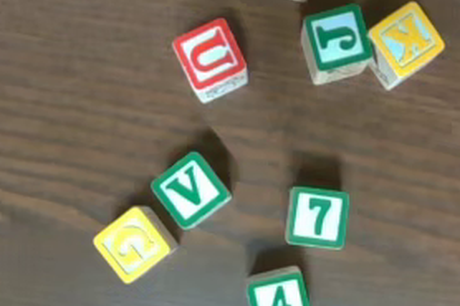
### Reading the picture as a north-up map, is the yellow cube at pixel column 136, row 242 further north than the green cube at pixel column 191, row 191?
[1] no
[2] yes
[1]

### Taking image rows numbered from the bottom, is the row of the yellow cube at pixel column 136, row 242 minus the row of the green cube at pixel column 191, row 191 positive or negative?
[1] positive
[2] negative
[2]

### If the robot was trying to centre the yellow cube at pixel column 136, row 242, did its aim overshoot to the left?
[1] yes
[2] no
[2]

